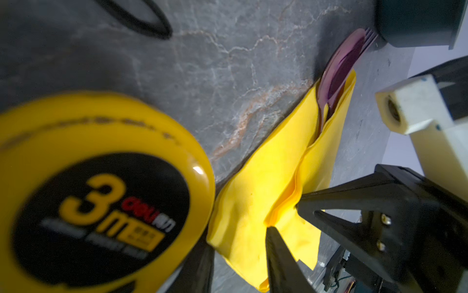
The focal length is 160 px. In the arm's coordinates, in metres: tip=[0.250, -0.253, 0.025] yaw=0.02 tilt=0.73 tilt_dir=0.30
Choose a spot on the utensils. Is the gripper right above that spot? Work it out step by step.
Utensils: at (342, 66)
Where the gripper would land: (228, 232)
Error right in the image ~ 0.107 m
Error up in the image ~ 0.094 m
Image right, in the arm's axes = (cos(yaw), sin(yaw)) = (cos(0.02), sin(0.02)) = (1.000, 0.020)
Image up, in the arm's axes = (-sin(yaw), cos(yaw)) = (-0.020, 1.000)
Move = error right * image right + error up * image up = 0.107 * (1.000, 0.020) + 0.094 * (-0.020, 1.000) = (0.105, 0.096) m
New position = tip + move = (0.250, -0.253) + (0.105, 0.096) = (0.355, -0.157) m
Distance to move = sqrt(0.105**2 + 0.096**2) = 0.142 m
Lined up (within 0.02 m)? 0.142 >= 0.02, so no
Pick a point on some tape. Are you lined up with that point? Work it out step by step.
Tape: at (101, 198)
Where the gripper would land: (228, 232)
Error right in the image ~ -0.052 m
Error up in the image ~ 0.054 m
Image right, in the arm's axes = (cos(yaw), sin(yaw)) = (cos(0.02), sin(0.02)) = (1.000, 0.020)
Image up, in the arm's axes = (-sin(yaw), cos(yaw)) = (-0.020, 1.000)
Move = error right * image right + error up * image up = -0.052 * (1.000, 0.020) + 0.054 * (-0.020, 1.000) = (-0.053, 0.053) m
New position = tip + move = (0.250, -0.253) + (-0.053, 0.053) = (0.197, -0.200) m
Distance to move = sqrt((-0.053)**2 + 0.053**2) = 0.075 m
Lined up (within 0.02 m)? 0.075 >= 0.02, so no
